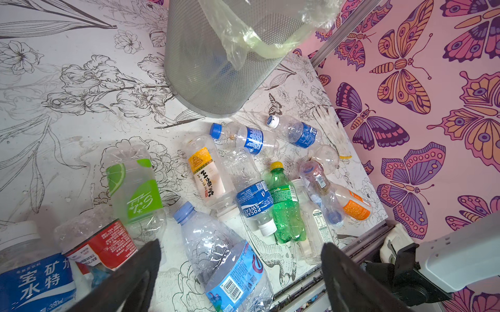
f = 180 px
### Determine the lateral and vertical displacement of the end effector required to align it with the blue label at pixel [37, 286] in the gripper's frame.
left: 7.5 inches, then down: 3.5 inches

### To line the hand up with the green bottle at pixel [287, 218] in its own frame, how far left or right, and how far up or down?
right: 3.5 inches, then down: 6.8 inches

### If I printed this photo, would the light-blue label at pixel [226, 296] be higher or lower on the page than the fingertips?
lower

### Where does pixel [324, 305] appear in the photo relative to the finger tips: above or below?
below

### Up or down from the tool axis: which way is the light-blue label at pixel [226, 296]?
down

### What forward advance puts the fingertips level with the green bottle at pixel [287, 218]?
7.4 inches

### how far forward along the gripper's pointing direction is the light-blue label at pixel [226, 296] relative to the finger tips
3.0 inches

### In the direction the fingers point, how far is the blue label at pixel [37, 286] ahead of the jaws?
1.2 inches

